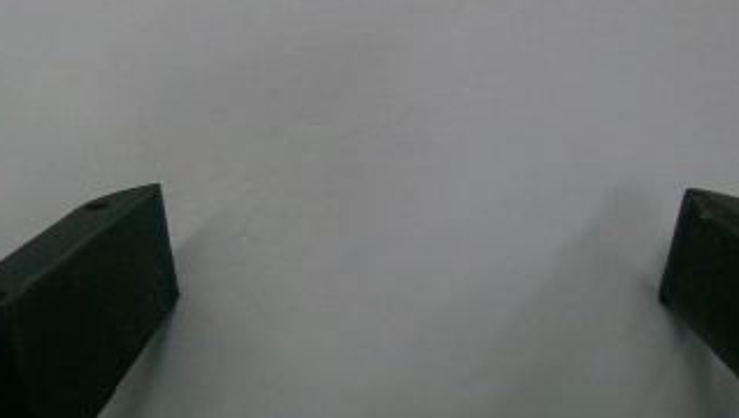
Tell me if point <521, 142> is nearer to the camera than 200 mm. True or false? True
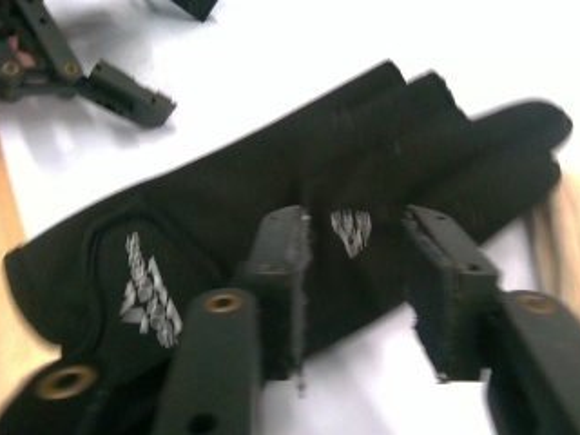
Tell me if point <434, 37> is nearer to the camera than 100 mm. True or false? False
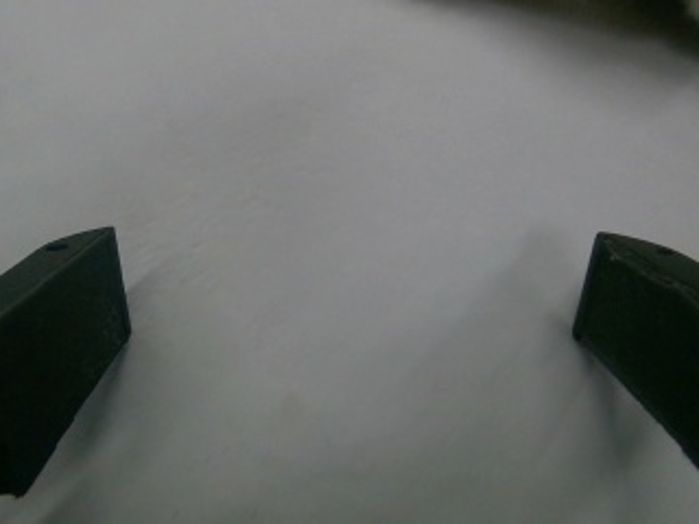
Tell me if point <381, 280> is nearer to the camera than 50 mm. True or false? False
